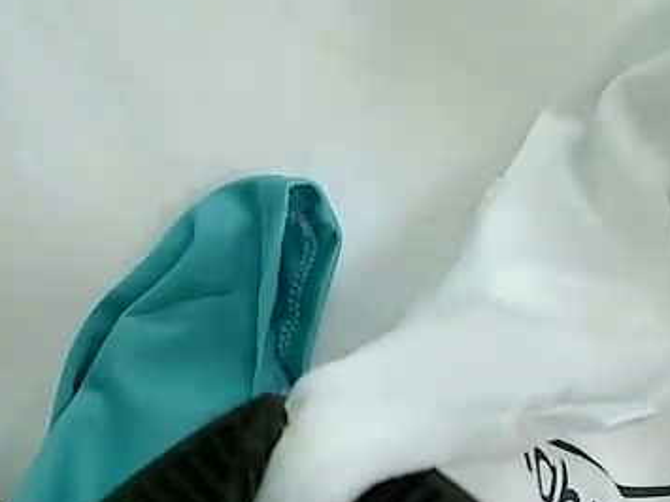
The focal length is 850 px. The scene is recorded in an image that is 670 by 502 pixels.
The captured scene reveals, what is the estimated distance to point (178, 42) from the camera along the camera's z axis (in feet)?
0.918

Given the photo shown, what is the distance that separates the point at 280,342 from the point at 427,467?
0.437ft

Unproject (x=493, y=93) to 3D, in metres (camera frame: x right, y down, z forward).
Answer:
(0.048, -0.047, 0.258)

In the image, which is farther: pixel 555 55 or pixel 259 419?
pixel 555 55

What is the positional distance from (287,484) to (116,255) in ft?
0.612

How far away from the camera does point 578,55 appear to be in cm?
25.2

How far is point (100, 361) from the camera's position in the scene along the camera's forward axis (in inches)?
10.38

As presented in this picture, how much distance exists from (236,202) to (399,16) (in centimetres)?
7.5

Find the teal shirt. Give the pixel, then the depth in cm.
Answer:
(165, 370), 25.8 cm

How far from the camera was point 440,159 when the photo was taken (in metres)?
0.262

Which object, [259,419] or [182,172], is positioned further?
[182,172]

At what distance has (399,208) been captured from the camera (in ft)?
0.871

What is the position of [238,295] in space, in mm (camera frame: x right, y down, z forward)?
(-29, 14, 260)

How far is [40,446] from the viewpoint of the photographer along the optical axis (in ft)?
0.962

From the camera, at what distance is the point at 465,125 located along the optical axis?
10.25 inches

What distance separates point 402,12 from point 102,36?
0.099 metres

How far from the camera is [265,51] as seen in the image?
0.897 feet
